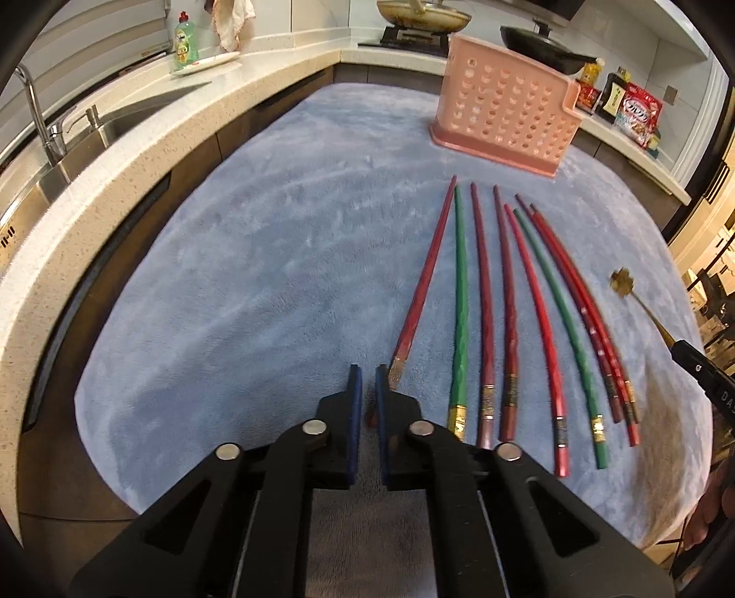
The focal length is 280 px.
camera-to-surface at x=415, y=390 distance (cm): 14.5
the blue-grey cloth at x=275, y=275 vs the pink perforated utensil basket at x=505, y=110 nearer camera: blue-grey cloth
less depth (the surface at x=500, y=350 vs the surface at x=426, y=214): surface at x=500, y=350
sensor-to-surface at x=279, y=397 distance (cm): 13.7
